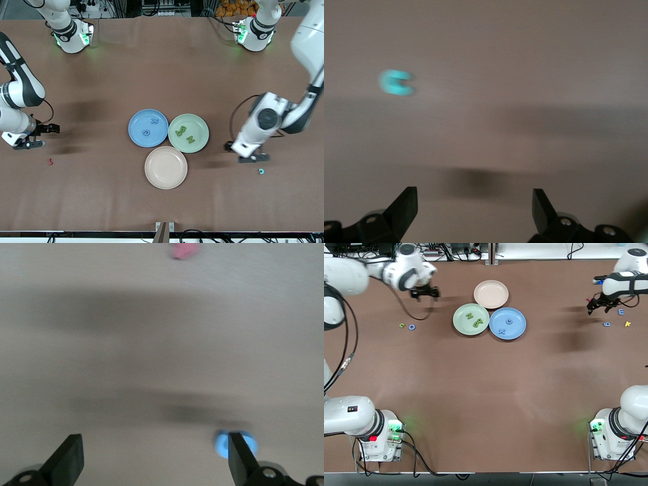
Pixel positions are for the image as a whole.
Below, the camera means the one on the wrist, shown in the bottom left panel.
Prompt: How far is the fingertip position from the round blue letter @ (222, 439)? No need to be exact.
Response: My estimate: 7 centimeters.

